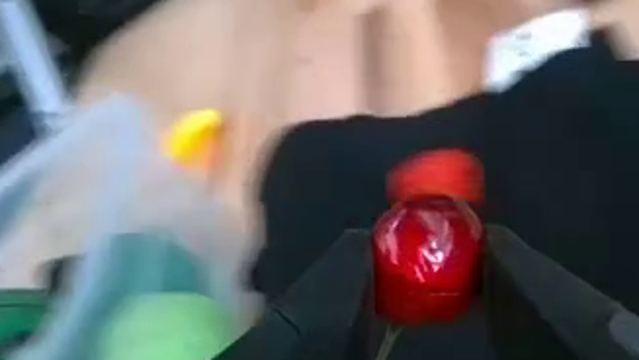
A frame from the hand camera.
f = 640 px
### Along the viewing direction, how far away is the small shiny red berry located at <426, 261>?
0.095 m

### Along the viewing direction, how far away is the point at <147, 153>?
0.249 m

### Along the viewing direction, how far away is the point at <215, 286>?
0.256 m

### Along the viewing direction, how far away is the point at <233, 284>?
0.261 m

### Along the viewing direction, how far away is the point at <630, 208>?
0.170 m

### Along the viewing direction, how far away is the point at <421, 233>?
0.097 m

